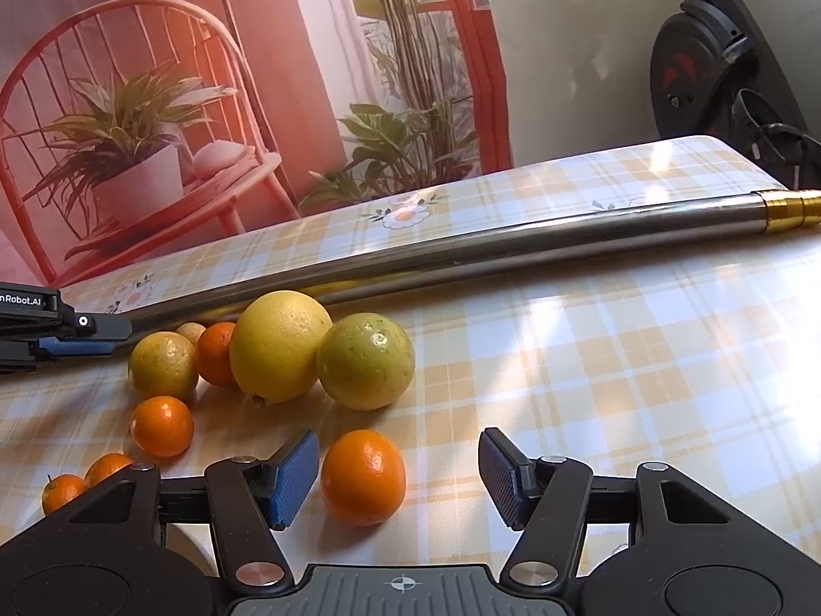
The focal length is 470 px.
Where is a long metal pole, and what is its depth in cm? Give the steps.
Location: (493, 251)
Opposite edges: (513, 225), (520, 269)
Span in the image = √((520 - 513)² + (269 - 225)²) = 45 px
Real span ≈ 2.6 cm
Depth = focal length × real span / span in the image = 470 × 2.6 / 45 = 27.2 cm
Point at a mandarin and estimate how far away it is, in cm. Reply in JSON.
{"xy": [212, 346], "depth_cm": 25.2}
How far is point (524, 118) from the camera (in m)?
1.194
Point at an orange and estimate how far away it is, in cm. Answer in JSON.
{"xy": [361, 468], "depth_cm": 17.6}
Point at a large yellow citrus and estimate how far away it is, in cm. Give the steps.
Location: (278, 333)
Opposite edges: (262, 403), (292, 291)
Span in the image = √((292 - 262)² + (403 - 291)²) = 116 px
Real span ≈ 6.0 cm
Depth = focal length × real span / span in the image = 470 × 6.0 / 116 = 24.3 cm
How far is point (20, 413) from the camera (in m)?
0.311
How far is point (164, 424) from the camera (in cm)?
22.6
